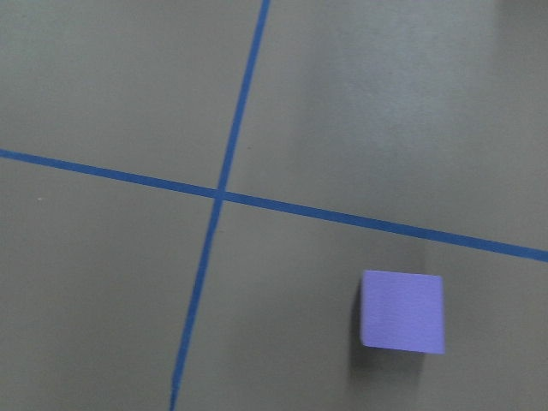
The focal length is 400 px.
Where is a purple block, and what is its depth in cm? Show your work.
Location: (402, 312)
Edges: (398, 350), (404, 273)
Span in pixels = sqrt((404 - 398)^2 + (350 - 273)^2) = 77 px
Physical span: about 6.0 cm
Depth = focal length * physical span / span in pixels = 400 * 6.0 / 77 = 31.2 cm
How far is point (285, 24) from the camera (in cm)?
46.6
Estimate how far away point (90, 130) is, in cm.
47.1
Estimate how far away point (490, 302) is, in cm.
37.3
